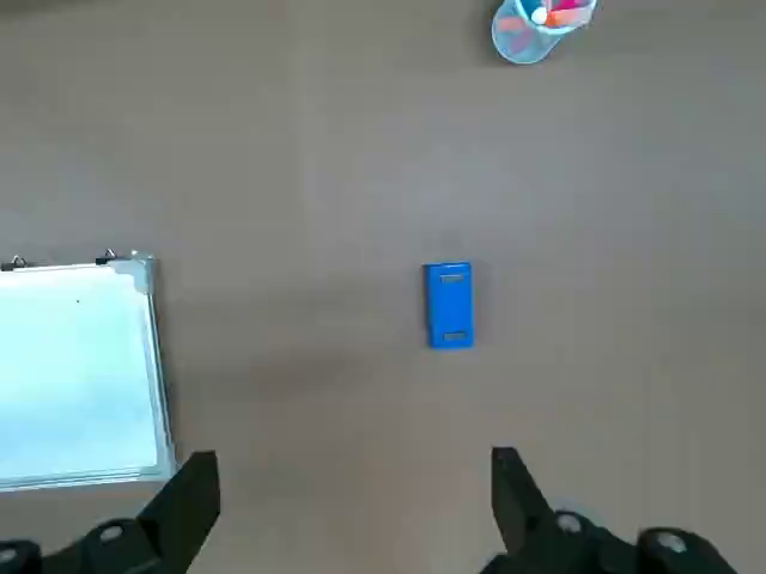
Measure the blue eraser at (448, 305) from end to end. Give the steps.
Actual span ≈ 10.7 cm
Opposite edges: (447, 263), (451, 348)
Apparent span = sqrt((451 - 447)^2 + (348 - 263)^2) = 85 px
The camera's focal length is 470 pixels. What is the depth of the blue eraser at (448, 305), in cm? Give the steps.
Distance = focal length * actual span / apparent span = 470 * 10.7 / 85 = 59.2 cm
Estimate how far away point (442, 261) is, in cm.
59.8
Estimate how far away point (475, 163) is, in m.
0.584
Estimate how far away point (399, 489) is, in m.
0.634
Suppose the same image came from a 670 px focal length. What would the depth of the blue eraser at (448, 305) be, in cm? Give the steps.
Distance = focal length * actual span / apparent span = 670 * 10.7 / 85 = 84.3 cm
